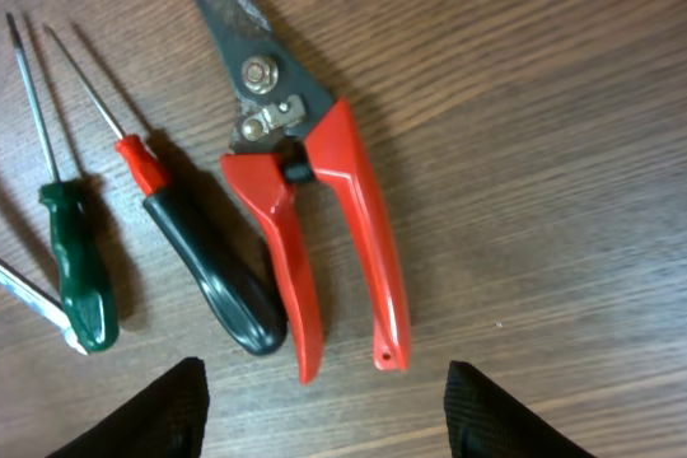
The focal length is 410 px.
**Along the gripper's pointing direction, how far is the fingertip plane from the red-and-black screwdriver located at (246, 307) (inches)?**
About 2.2 inches.

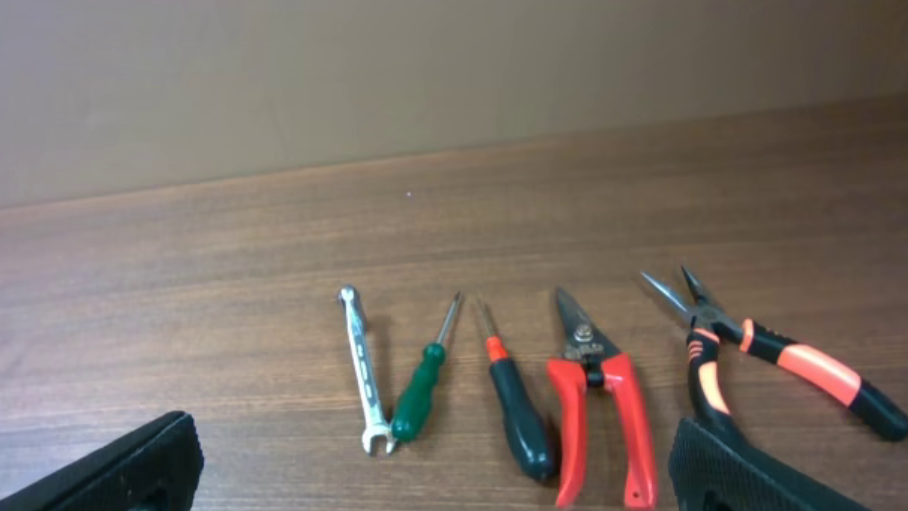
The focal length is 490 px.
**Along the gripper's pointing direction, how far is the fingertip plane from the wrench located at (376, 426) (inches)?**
About 5.8 inches.

